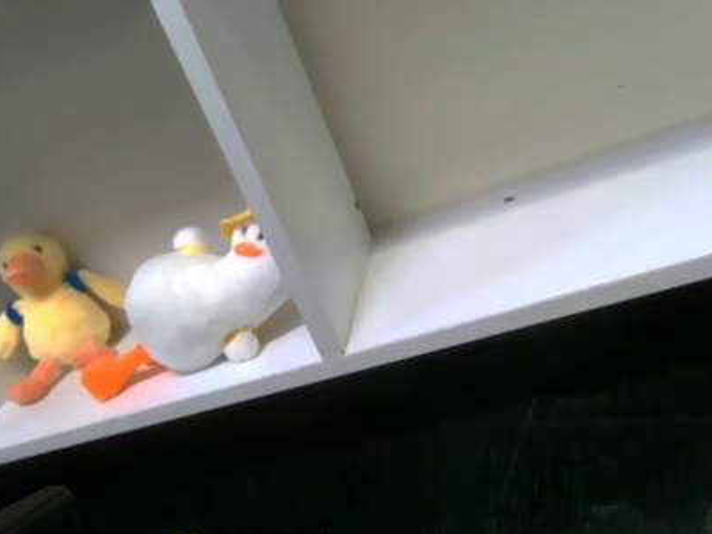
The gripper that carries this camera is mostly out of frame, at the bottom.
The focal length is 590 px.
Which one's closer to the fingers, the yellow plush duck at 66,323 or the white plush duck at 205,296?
white plush duck
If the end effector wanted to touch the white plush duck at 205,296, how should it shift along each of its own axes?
left: 0.096 m, down: 0.073 m and forward: 0.244 m
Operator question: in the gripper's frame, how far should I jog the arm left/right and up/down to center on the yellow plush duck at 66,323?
left: 0.233 m and down: 0.135 m
